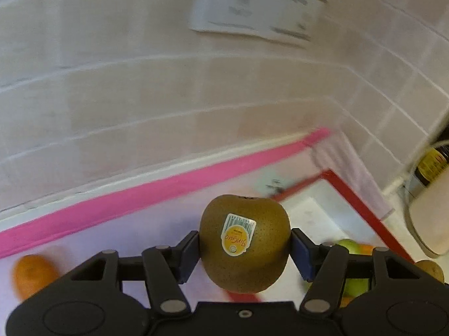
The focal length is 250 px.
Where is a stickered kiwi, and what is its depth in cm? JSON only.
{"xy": [244, 247], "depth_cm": 12.0}
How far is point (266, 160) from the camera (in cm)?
40.4
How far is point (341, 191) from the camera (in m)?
0.355
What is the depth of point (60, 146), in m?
0.197
